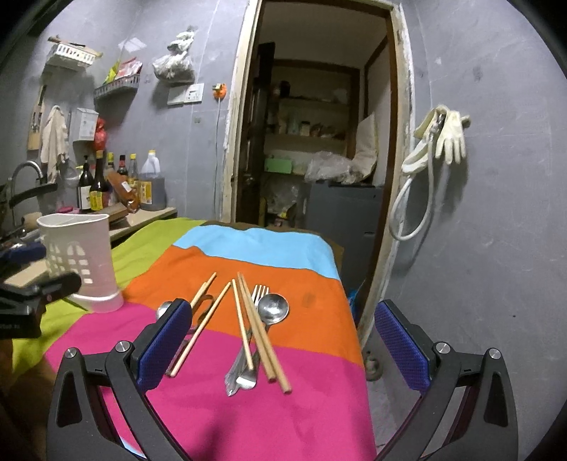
Query: Please give distance of the fork at 260,290 from the doorway at 319,141. Report lengths in cm. Digits only.
Result: 195.9
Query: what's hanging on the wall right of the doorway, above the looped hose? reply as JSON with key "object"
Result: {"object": "white gloves"}
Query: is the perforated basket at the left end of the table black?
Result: No, the perforated basket at the left end of the table is white.
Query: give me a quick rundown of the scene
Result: A table with a brightly striped cloth holds chopsticks, spoons and a fork, with a white basket at its left end. Behind it are grey walls, a counter with bottles on the left, and a tall doorway into a cluttered storage space. Gripper fingers with blue pads show at the lower edges.
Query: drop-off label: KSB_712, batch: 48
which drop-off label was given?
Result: The drop-off label is KSB_712.
